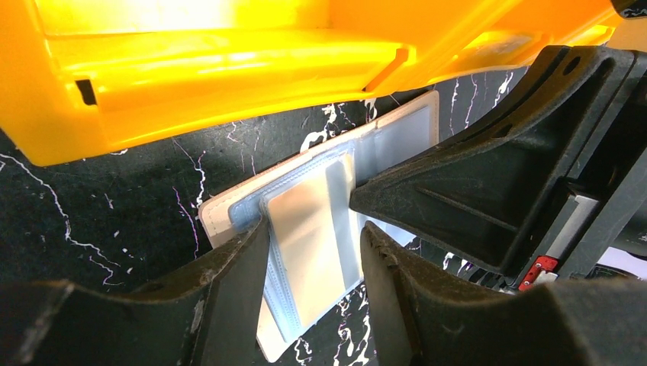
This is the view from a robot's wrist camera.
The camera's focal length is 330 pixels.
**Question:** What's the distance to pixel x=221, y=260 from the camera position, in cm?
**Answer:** Estimated at 9.3 centimeters.

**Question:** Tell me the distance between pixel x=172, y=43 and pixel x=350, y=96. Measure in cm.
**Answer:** approx 6.9 centimeters

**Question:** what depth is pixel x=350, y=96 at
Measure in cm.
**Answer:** 11.9 centimeters.

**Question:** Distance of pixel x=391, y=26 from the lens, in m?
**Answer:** Roughly 0.113 meters.

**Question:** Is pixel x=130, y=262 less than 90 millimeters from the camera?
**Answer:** Nope.

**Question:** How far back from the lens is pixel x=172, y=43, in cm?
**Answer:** Approximately 6.4 centimeters.

